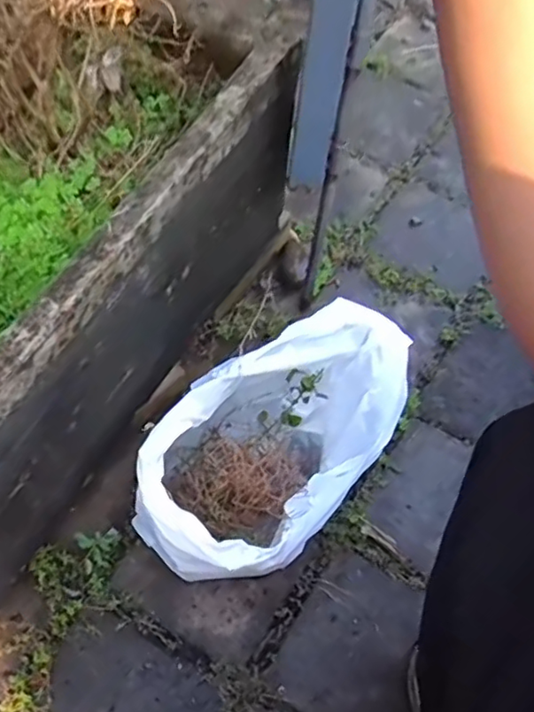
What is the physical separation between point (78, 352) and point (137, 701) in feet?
1.229

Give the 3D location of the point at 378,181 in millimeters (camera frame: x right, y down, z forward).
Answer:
(188, -285, 1127)

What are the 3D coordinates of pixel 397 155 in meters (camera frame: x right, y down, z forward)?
(0.223, -0.332, 1.152)

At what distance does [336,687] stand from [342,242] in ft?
2.200

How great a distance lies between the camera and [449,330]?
0.926 m

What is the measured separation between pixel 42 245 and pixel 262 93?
0.871ft

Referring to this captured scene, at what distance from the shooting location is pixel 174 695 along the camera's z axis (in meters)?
0.589

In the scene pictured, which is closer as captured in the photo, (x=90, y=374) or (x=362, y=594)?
(x=90, y=374)

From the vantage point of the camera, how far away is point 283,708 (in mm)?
595

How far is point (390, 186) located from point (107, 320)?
71.6 centimetres

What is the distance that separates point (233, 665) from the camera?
2.013ft

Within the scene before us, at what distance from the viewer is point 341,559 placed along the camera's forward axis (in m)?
0.697

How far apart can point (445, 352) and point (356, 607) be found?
409 millimetres

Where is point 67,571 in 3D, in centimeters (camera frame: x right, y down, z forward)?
(-23.3, 25.2, 65.8)

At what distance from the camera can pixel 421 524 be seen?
0.739m

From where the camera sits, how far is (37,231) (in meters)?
0.588

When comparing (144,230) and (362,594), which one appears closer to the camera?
(144,230)

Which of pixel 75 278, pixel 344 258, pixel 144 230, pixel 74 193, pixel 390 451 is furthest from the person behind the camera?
pixel 344 258

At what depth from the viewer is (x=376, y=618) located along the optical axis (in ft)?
2.150

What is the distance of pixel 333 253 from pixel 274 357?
40.1 cm

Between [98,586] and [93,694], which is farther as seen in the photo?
[98,586]

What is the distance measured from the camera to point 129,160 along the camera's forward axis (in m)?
0.680

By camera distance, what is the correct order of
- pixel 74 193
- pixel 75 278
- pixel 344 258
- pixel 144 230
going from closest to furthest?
pixel 75 278 < pixel 144 230 < pixel 74 193 < pixel 344 258
